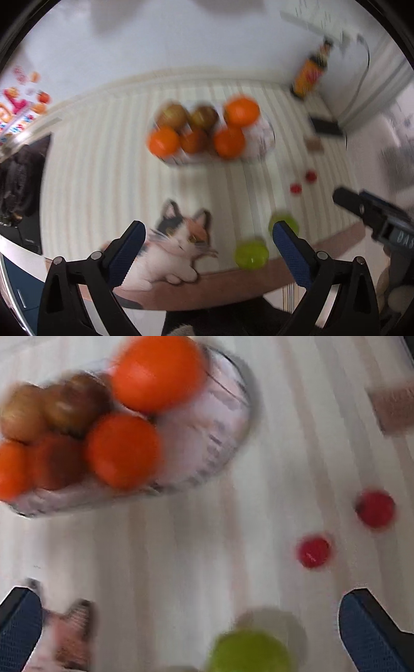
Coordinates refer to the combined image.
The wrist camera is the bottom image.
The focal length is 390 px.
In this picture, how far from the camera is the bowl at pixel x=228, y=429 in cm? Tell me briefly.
33.4 cm.
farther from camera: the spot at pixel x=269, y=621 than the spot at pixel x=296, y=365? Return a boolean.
False
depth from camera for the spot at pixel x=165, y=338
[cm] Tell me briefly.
About 30.9 cm from the camera.
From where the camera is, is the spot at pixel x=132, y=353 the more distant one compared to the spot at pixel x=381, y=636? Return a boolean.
True
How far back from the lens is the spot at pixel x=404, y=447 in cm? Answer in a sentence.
Its depth is about 30.8 cm.
